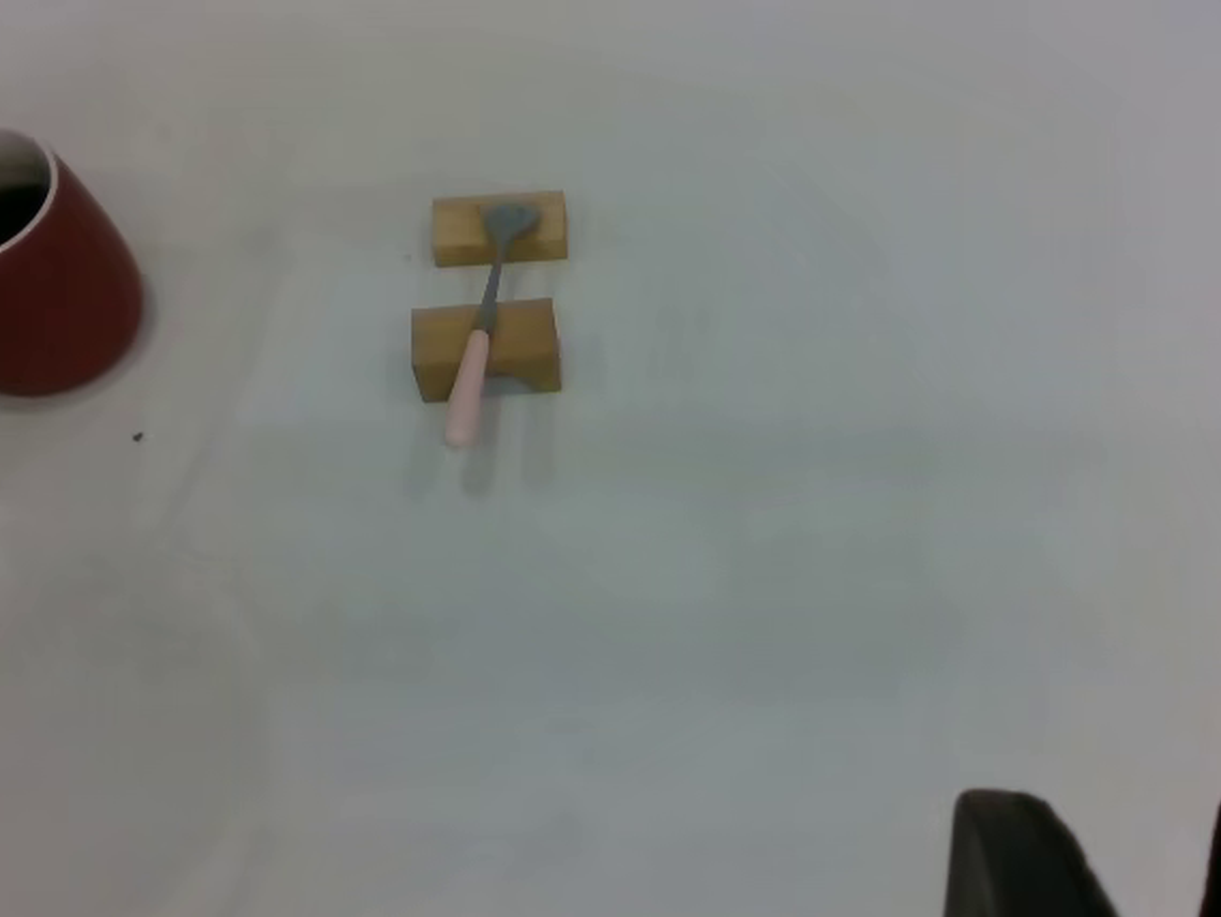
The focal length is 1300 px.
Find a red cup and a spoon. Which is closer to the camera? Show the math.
Red cup: pixel (39, 311), depth ≈ 52.4 cm
Spoon: pixel (510, 219), depth ≈ 59.6 cm
Comparison: 52.4 < 59.6
Closer to the camera: red cup
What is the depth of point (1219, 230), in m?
0.59
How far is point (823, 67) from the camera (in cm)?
64.7
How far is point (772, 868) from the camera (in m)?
0.46
